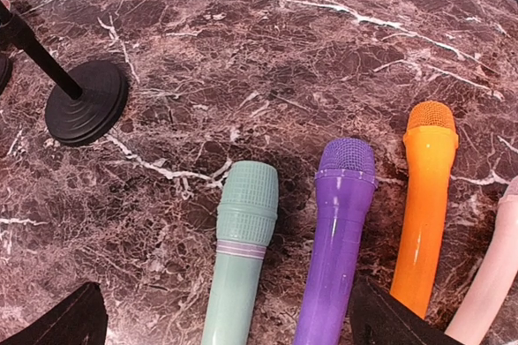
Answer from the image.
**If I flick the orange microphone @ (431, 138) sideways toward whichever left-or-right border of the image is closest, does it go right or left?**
right

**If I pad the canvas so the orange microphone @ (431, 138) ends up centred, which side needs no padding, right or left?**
left

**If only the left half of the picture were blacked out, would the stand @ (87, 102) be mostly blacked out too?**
yes

